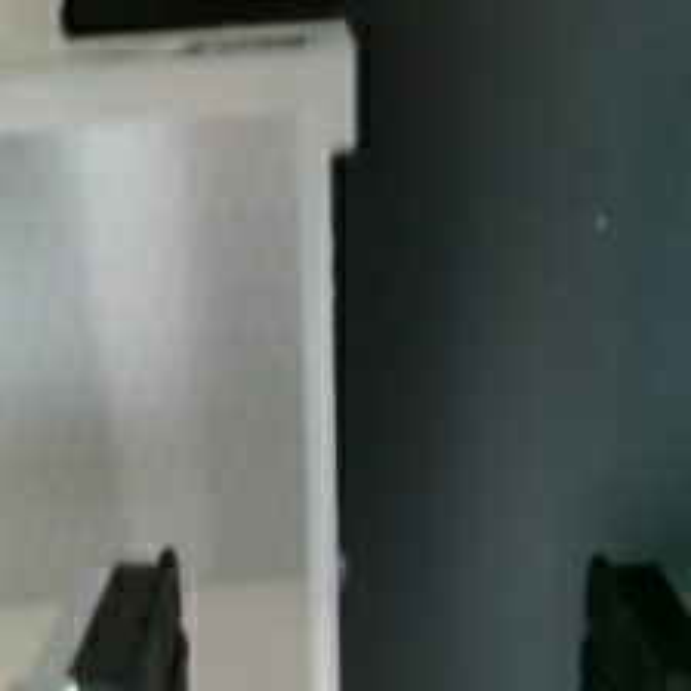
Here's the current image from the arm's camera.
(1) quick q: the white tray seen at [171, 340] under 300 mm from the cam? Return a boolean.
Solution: true
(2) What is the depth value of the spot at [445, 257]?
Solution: 121 mm
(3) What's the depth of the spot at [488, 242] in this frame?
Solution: 121 mm
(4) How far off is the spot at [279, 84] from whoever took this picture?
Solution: 69 mm
